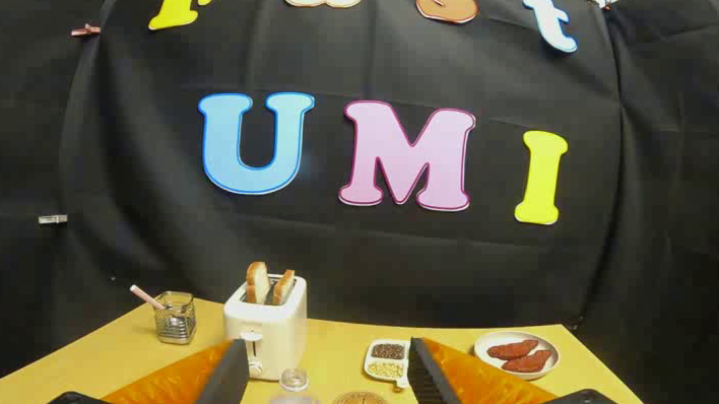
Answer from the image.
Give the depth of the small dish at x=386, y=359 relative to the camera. 583 mm
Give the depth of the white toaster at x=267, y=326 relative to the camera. 468 mm
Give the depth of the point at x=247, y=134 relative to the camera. 812 mm
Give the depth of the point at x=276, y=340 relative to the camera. 474 mm
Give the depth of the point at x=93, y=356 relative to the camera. 412 mm
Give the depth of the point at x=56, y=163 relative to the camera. 680 mm
